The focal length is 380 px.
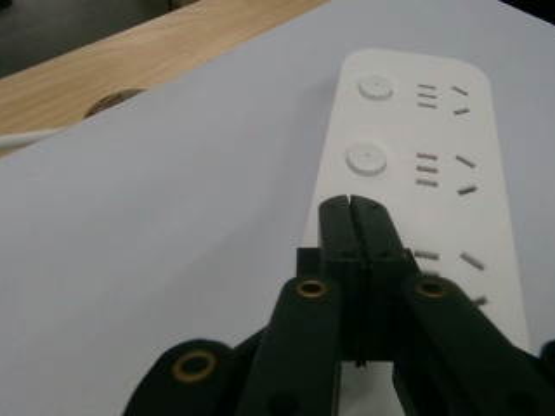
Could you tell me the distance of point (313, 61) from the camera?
221mm

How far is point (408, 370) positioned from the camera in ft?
0.231

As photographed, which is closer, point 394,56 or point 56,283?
point 56,283

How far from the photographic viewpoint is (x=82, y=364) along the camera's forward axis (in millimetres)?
130

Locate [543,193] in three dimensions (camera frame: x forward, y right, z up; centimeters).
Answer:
(16.0, 12.1, 0.7)

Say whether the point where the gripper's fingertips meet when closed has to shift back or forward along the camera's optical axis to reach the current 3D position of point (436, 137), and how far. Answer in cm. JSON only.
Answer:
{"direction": "forward", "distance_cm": 2.8}

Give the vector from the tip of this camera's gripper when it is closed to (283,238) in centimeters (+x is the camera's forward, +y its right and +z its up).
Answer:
(4.1, -1.7, -0.5)

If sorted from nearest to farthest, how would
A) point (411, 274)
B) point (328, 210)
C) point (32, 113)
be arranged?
point (411, 274)
point (328, 210)
point (32, 113)

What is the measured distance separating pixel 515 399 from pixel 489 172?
10.2cm

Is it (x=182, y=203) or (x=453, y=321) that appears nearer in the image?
(x=453, y=321)

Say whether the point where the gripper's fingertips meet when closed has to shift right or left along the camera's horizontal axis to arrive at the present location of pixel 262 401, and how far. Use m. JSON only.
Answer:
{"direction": "left", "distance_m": 0.022}

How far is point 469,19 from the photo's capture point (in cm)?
24.3

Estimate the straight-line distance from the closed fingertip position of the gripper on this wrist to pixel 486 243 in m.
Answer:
0.047

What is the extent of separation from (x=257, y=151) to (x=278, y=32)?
10.3 centimetres

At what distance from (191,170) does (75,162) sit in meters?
0.055

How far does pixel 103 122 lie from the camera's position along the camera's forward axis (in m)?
0.197

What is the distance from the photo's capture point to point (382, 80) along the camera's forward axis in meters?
0.158

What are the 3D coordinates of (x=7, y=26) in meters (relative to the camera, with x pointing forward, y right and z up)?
(1.416, -0.950, 0.642)

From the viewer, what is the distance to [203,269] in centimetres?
14.7

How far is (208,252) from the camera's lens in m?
0.152

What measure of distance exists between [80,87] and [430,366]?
0.258 m

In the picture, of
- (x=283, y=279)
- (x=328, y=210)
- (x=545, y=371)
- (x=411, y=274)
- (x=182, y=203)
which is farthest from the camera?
(x=182, y=203)

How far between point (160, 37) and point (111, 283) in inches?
7.75

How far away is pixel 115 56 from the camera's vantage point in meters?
0.263

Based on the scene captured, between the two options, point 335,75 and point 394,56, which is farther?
point 335,75

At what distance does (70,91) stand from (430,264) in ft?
0.775

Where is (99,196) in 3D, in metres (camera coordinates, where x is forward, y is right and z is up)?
(0.170, -0.076, 0.005)
